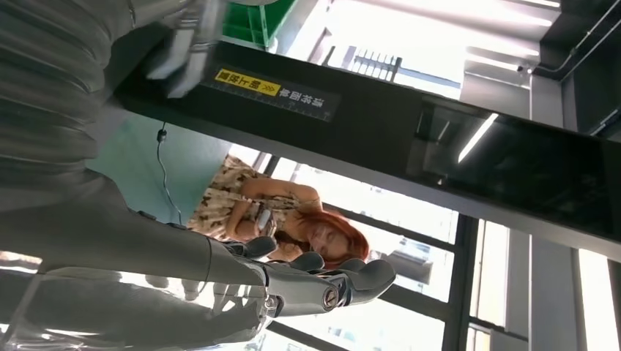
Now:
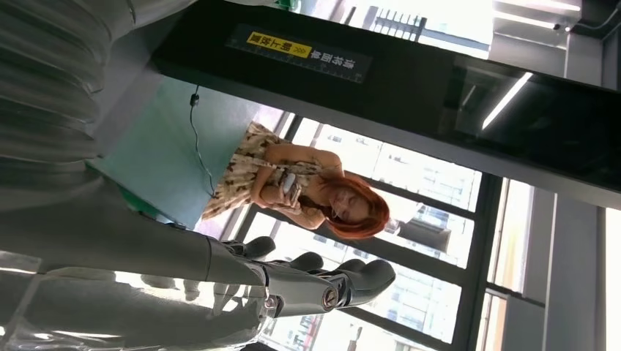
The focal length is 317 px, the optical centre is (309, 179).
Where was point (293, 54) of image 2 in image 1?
[261, 92]
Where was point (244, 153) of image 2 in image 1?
[219, 187]
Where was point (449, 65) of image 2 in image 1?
[416, 105]
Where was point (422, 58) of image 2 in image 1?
[389, 98]
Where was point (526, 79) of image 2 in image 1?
[493, 120]
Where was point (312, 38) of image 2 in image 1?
[281, 76]
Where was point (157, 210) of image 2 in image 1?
hidden
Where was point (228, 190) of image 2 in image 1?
[202, 226]
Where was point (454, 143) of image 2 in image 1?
[424, 184]
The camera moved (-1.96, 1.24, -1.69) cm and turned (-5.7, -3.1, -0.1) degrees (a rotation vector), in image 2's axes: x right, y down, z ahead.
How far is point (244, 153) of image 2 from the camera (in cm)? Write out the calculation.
In image 1: (219, 187)
Lens distortion: small
With the camera's turn undone = (219, 187) rotated by (5.7, 3.1, 0.1) degrees = (237, 155)
Parallax in x = 237 - 244 = -7 px, too small to triangulate
Estimated depth ~ 122.4 cm
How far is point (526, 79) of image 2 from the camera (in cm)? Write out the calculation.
In image 1: (493, 120)
Lens distortion: small
With the camera's turn undone = (493, 120) rotated by (5.7, 3.1, 0.1) degrees = (522, 84)
Parallax in y = 84 - 79 = 5 px, too small to triangulate
Estimated depth ~ 40.6 cm
